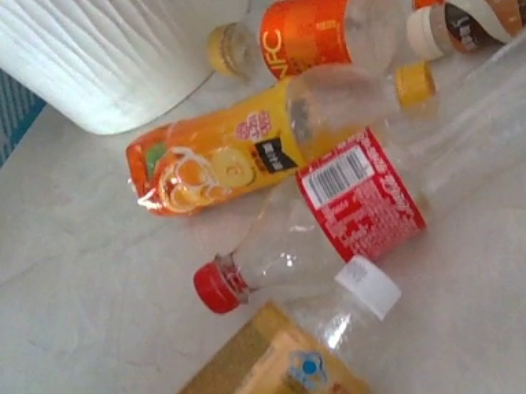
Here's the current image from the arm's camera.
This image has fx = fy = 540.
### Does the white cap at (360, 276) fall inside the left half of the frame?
No.

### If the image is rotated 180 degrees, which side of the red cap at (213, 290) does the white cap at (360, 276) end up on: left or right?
Left.

